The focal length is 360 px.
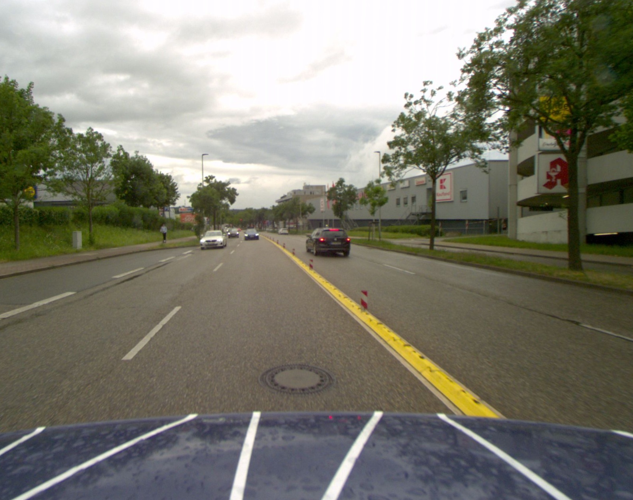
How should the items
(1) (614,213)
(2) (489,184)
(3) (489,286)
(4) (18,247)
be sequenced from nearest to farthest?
(3) (489,286) < (4) (18,247) < (1) (614,213) < (2) (489,184)

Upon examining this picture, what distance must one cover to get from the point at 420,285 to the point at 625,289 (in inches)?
175

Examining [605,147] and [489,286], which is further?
[605,147]

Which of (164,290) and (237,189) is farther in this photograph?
(237,189)

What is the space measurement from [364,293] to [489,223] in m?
42.7

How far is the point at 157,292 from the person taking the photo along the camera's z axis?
30.1ft

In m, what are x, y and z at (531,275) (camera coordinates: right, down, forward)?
(6.51, 0.76, 12.60)

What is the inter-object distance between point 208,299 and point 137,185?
1954 inches

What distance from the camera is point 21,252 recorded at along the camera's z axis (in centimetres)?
1655

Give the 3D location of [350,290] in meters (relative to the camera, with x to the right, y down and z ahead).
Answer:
(0.76, 1.02, 9.47)

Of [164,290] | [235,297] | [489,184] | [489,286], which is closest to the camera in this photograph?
[235,297]

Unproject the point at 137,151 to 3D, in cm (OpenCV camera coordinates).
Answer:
(-2807, -1533, 5167)

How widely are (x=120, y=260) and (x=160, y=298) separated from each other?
1133 cm

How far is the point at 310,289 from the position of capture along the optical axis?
9.54m

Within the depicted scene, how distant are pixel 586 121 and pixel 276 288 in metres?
10.0

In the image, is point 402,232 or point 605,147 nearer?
point 605,147

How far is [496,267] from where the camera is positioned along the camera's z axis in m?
14.1

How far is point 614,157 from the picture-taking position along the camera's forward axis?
74.0ft

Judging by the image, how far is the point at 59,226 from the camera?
25.5 meters

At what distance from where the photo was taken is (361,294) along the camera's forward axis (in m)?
9.06

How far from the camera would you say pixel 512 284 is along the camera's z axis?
11.3 metres

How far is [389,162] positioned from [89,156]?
19878 mm

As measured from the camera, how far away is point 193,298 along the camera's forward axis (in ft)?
27.5
